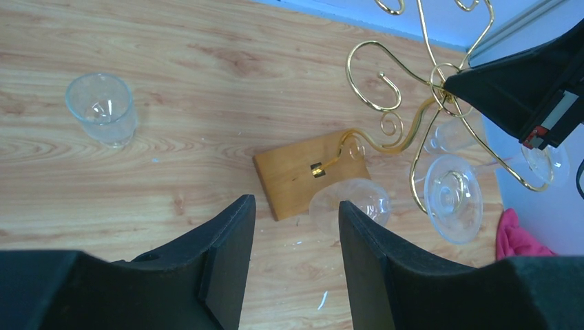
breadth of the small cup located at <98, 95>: 0.07 meters
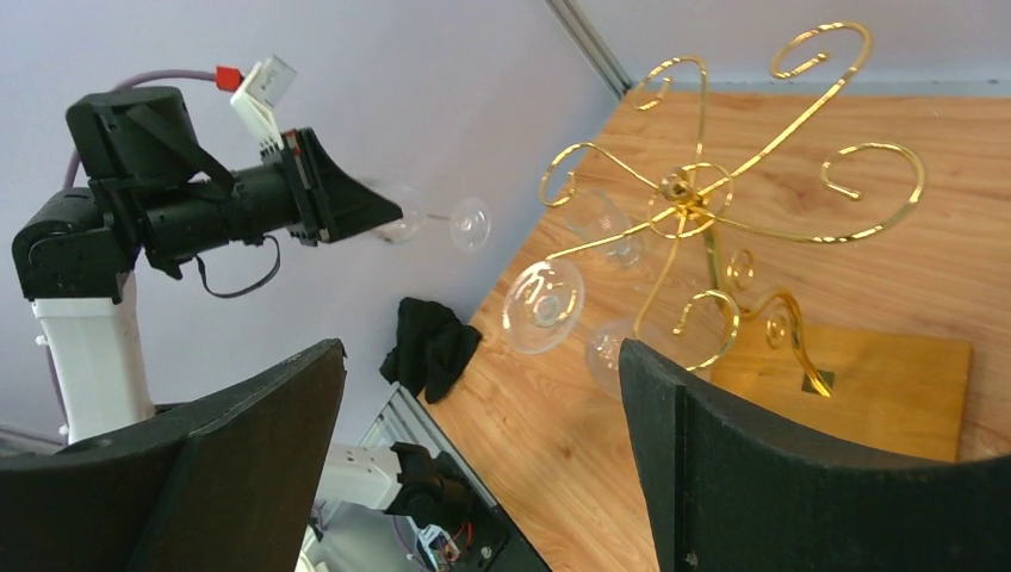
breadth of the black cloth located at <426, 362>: 0.13 meters
